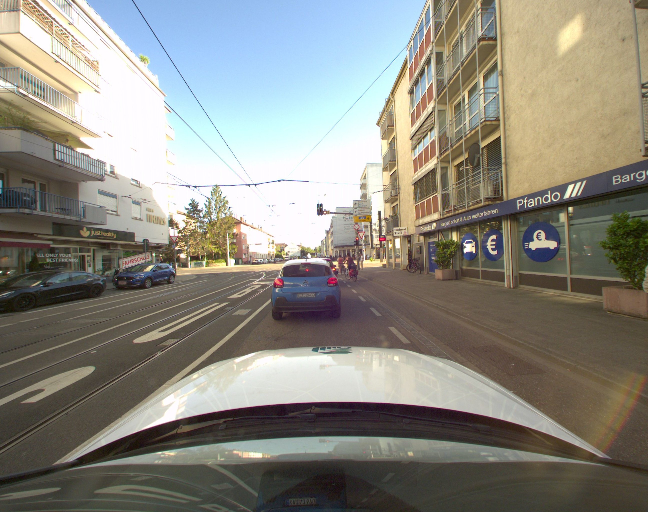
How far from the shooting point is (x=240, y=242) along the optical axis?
69730 millimetres

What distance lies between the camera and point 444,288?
9.03 m

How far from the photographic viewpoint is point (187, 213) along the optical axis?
195 feet

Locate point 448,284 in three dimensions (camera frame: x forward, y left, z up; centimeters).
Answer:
(993, -492, -119)

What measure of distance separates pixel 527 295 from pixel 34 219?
22.1m

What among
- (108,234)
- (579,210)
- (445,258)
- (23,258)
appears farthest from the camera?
(108,234)

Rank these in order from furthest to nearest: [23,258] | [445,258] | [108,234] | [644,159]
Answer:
[108,234], [23,258], [445,258], [644,159]

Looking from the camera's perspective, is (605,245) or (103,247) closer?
(605,245)

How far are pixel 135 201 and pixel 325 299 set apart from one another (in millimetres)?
22078

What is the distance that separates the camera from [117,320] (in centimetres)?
640

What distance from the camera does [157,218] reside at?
22.7 meters

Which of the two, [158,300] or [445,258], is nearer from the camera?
[158,300]

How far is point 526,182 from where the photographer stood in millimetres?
7547

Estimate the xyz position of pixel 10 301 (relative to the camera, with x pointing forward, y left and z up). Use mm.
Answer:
(8802, 11563, -1693)

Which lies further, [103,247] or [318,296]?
[103,247]

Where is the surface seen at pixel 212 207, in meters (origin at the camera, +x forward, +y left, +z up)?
(57.34, 27.45, 11.02)

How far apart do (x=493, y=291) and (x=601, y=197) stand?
347 cm

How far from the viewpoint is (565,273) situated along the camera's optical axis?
6.59m

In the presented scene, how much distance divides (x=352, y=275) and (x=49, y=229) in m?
17.2

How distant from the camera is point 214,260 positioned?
59.1m

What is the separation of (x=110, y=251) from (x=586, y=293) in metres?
27.6

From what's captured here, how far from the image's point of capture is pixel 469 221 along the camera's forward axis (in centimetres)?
967

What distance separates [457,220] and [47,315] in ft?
50.2
